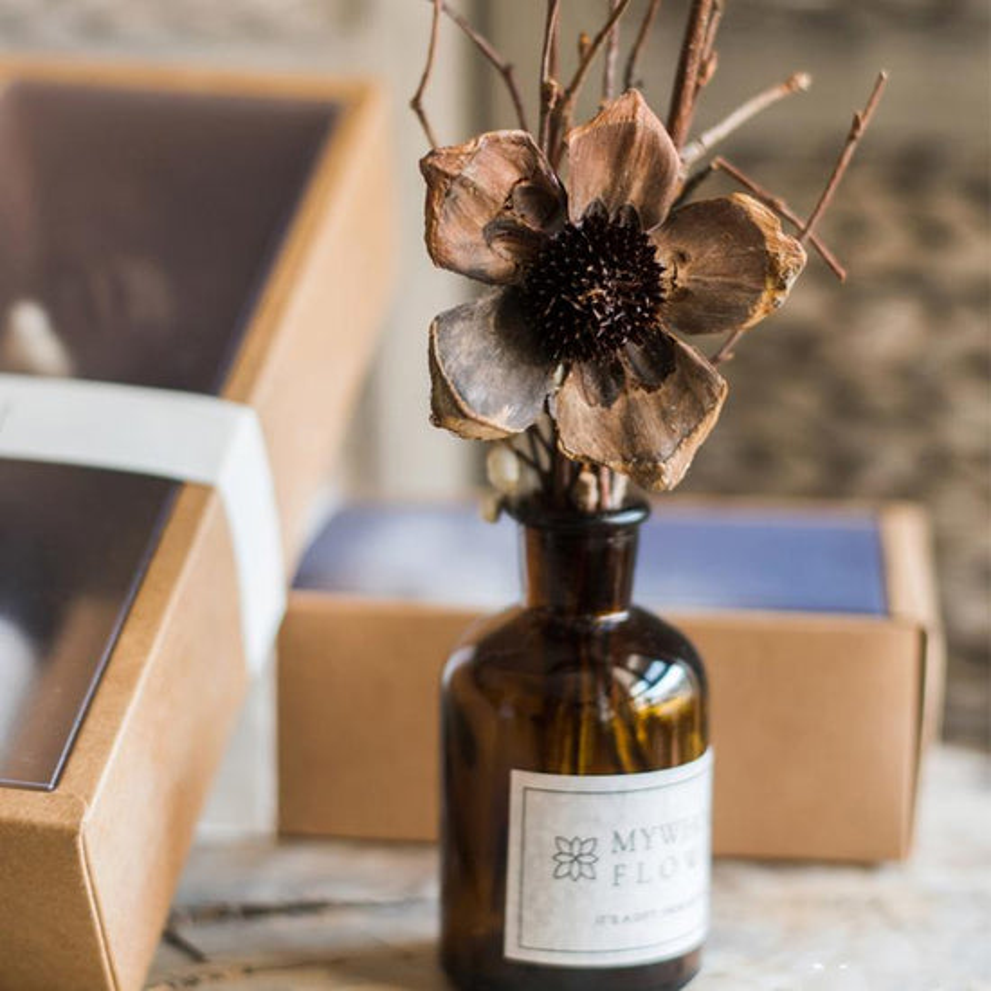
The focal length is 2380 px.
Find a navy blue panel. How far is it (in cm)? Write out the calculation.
Location: (665, 561)
Endpoints: (309, 555), (881, 561)
Apparent size = √((881 − 309)² + (561 − 555)²) = 572 px
Physical size ≈ 17.7 cm
Distance from the camera = focal length × physical size / apparent size = 2380 × 17.7 / 572 = 73.6 cm
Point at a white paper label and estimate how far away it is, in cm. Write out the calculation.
Location: (608, 865)
Endpoints: (507, 930), (710, 800)
Apparent size = √((710 − 507)² + (930 − 800)²) = 241 px
Physical size ≈ 5.9 cm
Distance from the camera = focal length × physical size / apparent size = 2380 × 5.9 / 241 = 58.3 cm
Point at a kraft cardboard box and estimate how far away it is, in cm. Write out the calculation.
Location: (707, 570)
Endpoints: (280, 662), (939, 667)
Apparent size = √((939 − 280)² + (667 − 662)²) = 659 px
Physical size ≈ 19.2 cm
Distance from the camera = focal length × physical size / apparent size = 2380 × 19.2 / 659 = 69.3 cm
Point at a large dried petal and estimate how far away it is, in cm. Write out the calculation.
Location: (645, 420)
Endpoints: (561, 445), (725, 395)
Apparent size = √((725 − 561)² + (445 − 395)²) = 171 px
Physical size ≈ 3.9 cm
Distance from the camera = focal length × physical size / apparent size = 2380 × 3.9 / 171 = 54.3 cm
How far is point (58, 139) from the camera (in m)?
0.746
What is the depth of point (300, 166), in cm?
74.1
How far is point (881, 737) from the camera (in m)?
0.676
